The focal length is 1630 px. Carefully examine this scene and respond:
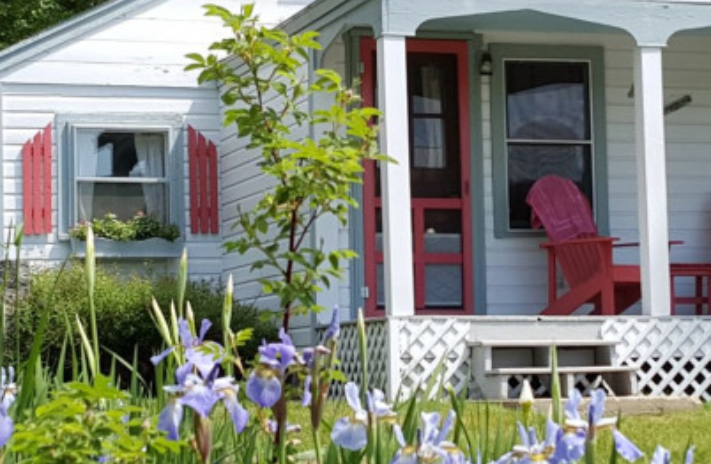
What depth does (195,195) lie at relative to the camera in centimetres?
1521

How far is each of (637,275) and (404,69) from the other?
2722 millimetres

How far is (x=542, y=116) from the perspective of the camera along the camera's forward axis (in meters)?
14.8

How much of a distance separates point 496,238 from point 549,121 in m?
1.24

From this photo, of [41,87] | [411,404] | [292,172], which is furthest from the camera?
[41,87]

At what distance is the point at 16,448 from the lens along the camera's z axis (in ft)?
6.76

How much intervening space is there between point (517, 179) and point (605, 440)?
793cm

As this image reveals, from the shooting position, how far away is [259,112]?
17.9ft

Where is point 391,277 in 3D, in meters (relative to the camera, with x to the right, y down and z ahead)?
(0.27, 0.33, 11.98)

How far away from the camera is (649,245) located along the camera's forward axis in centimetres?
1259

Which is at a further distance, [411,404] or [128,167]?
[128,167]

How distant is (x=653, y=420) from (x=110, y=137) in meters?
6.48

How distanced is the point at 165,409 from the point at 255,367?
0.12 metres

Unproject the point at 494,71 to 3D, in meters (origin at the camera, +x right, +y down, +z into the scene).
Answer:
(1.24, -1.43, 14.54)

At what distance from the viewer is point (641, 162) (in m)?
12.9

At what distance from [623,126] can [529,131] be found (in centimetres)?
92

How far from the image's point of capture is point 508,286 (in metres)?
14.4

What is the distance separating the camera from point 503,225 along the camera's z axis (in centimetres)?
1446

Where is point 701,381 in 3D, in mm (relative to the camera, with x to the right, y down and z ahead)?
(3087, 1337, 14430)

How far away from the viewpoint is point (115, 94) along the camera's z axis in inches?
603

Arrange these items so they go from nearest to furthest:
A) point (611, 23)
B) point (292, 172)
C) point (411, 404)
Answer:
point (411, 404), point (292, 172), point (611, 23)

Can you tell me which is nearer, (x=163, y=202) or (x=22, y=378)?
(x=22, y=378)

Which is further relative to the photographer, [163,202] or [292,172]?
[163,202]
